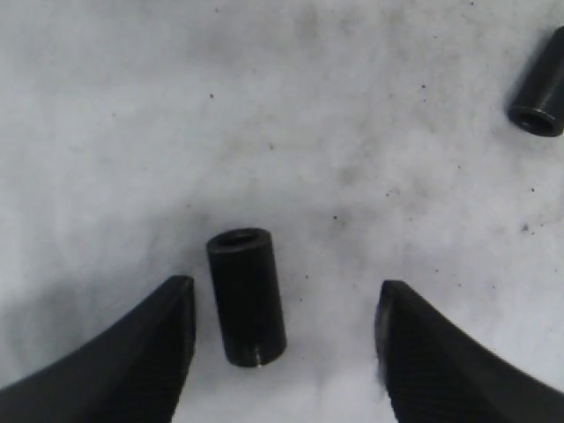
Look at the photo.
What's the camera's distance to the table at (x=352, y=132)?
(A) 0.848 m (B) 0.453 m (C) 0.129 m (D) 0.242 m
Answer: C
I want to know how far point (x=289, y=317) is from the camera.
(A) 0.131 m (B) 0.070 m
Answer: A
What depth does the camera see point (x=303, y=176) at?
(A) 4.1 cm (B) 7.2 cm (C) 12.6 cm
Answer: C
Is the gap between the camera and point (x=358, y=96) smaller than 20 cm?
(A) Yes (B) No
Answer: A
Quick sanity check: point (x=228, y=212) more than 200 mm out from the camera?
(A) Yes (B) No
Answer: B
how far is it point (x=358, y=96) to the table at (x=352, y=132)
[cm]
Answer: 1.1 cm
